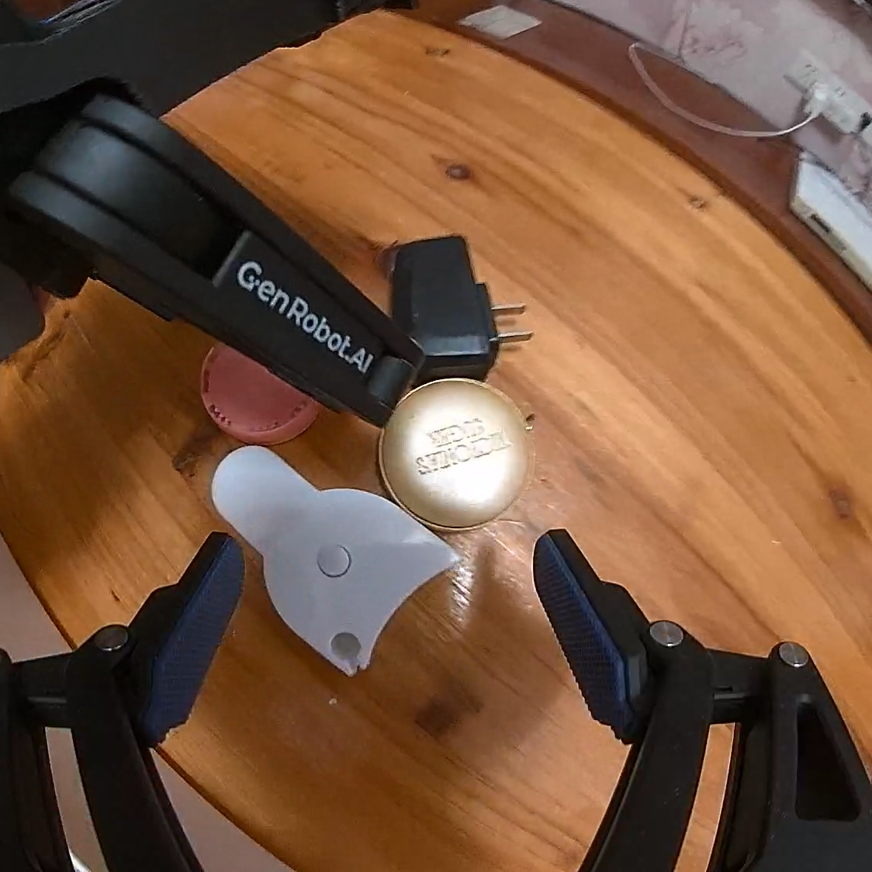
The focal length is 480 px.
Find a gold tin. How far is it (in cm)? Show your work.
Location: (455, 454)
Edges: (378, 451), (530, 456)
Size in pixels = sqrt((530 - 378)^2 + (456 - 451)^2) = 152 px
Physical size ≈ 5.2 cm
Distance = focal length * physical size / size in pixels = 480 * 5.2 / 152 = 16.4 cm
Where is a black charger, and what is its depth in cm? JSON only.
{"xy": [446, 310], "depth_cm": 16.8}
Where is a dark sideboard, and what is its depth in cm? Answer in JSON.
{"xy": [733, 151], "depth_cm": 64.7}
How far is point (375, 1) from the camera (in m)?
0.08
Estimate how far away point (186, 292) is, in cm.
6.6
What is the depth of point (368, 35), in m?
0.28
